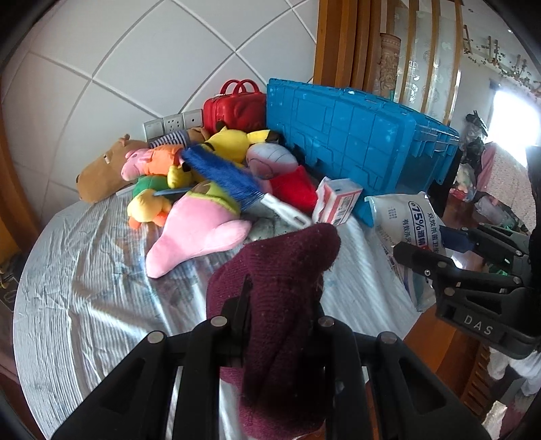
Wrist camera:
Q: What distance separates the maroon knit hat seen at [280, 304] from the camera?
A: 3.2 in.
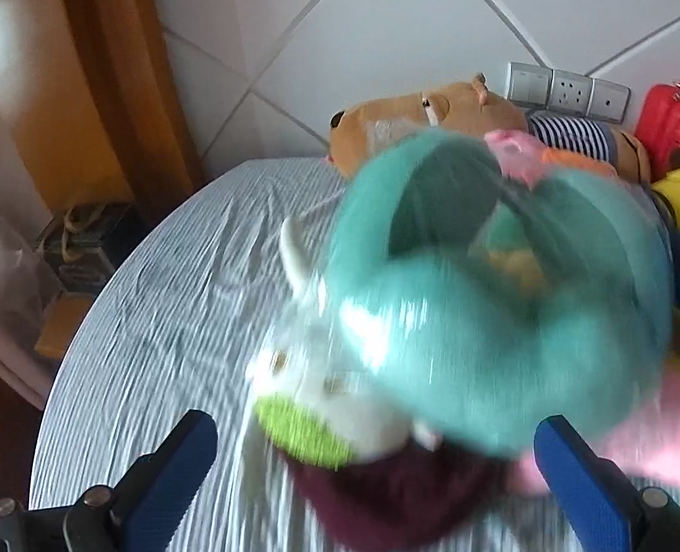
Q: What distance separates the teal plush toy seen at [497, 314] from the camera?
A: 7.3 in.
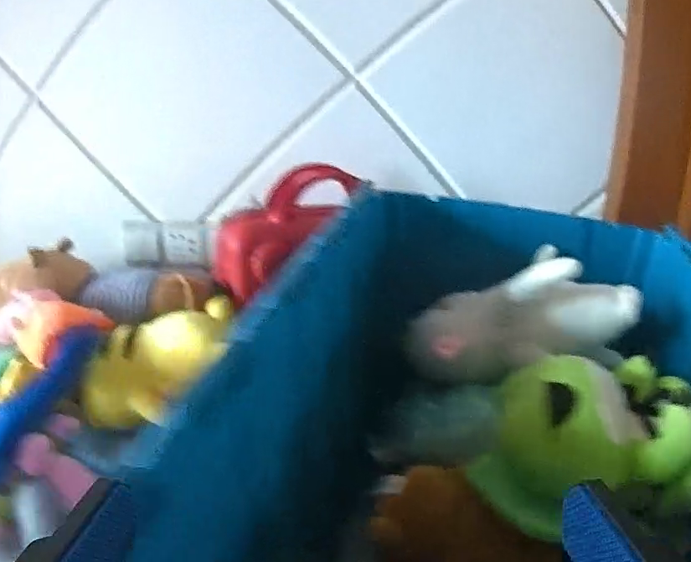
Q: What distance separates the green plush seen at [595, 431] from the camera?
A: 11.8 in.
